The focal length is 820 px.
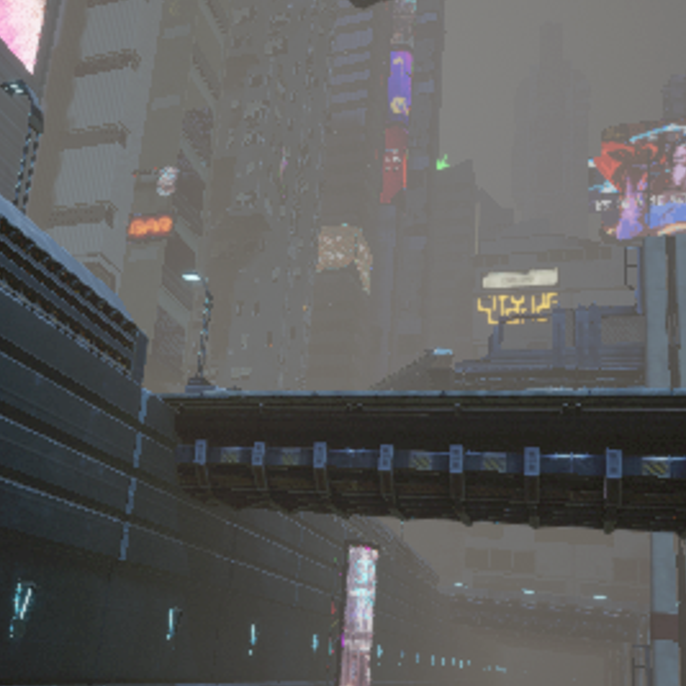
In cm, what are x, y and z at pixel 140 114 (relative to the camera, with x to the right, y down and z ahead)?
(-1476, -1624, 5849)

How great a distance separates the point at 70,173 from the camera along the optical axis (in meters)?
55.3

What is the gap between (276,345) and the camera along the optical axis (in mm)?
69830

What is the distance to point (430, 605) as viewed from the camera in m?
54.4

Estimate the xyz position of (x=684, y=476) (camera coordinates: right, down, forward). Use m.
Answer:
(5.71, 2.39, 15.50)

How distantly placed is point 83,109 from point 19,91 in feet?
135

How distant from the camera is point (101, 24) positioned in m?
59.5

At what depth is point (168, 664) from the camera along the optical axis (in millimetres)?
17665

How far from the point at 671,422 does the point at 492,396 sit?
2.97 m

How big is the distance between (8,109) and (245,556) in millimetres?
19424

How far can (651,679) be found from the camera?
3545 centimetres

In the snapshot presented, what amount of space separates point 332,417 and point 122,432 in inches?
170

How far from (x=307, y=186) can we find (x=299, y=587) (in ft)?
197

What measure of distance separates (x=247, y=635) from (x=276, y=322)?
49124 mm

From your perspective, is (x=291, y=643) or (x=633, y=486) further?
(x=291, y=643)

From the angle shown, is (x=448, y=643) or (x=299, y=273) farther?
(x=299, y=273)

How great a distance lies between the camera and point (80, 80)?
5809 centimetres

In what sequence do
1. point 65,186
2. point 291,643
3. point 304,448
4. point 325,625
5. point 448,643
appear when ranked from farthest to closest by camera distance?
point 448,643, point 65,186, point 325,625, point 291,643, point 304,448

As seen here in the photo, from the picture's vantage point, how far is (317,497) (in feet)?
57.3

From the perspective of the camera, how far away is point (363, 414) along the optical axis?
1692 cm

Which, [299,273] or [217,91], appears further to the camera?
[299,273]

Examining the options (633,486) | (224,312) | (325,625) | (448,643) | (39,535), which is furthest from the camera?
(224,312)

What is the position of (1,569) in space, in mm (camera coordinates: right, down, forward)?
(-5403, 3585, 12029)
